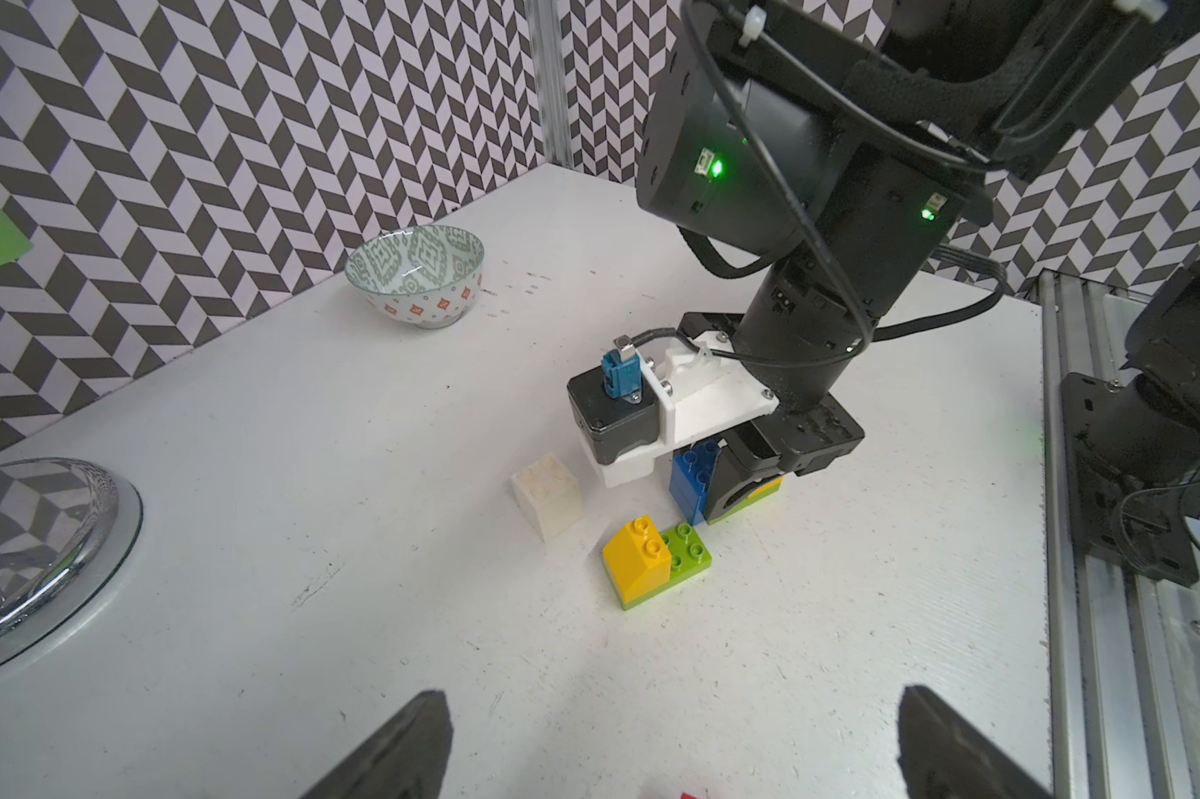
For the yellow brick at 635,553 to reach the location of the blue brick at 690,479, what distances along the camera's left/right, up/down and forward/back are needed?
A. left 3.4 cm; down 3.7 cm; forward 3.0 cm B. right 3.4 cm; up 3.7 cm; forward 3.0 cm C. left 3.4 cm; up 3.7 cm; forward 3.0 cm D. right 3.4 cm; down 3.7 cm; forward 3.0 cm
B. right 3.4 cm; up 3.7 cm; forward 3.0 cm
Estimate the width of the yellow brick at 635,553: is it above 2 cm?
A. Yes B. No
A. Yes
